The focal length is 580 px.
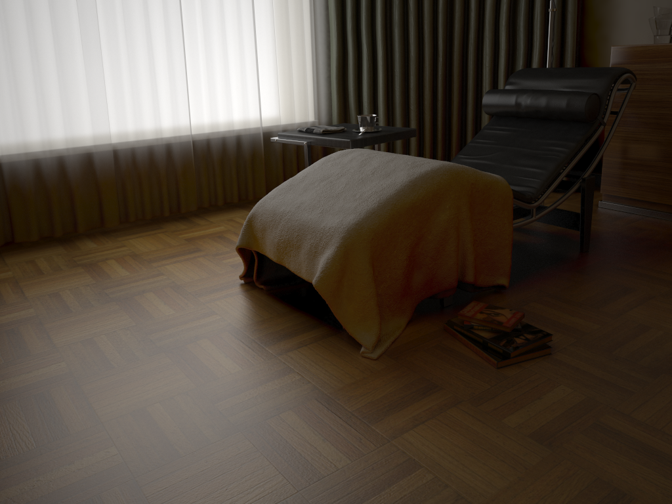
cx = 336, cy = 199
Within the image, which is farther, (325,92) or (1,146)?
(325,92)

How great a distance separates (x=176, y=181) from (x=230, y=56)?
803 mm

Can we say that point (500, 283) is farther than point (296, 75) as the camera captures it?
No

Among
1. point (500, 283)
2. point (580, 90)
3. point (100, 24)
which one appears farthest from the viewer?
point (100, 24)

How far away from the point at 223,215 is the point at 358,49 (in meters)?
1.37

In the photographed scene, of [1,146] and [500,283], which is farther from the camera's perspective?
[1,146]

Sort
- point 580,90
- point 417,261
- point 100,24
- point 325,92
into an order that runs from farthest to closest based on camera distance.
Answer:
1. point 325,92
2. point 100,24
3. point 580,90
4. point 417,261

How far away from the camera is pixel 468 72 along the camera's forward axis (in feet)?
12.2

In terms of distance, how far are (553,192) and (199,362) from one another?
271cm

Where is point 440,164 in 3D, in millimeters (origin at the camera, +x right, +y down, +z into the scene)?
(365, -124, 2021)

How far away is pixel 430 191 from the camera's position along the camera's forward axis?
6.35ft

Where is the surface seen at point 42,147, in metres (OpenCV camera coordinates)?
(-1.46, -0.26, 2.88)

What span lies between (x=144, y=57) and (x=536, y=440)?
105 inches

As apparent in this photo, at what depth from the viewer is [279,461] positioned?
4.31ft

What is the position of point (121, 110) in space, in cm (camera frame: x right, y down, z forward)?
(-114, -47, 308)

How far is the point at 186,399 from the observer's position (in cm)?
157

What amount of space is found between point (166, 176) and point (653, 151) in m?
2.63

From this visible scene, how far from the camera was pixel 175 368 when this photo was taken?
5.67ft

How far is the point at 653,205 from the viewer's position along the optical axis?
122 inches

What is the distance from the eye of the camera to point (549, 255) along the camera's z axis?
8.43 ft

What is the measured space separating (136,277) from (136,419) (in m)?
1.08

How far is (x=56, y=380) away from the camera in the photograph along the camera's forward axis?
168 centimetres

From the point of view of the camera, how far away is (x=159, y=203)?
331 centimetres
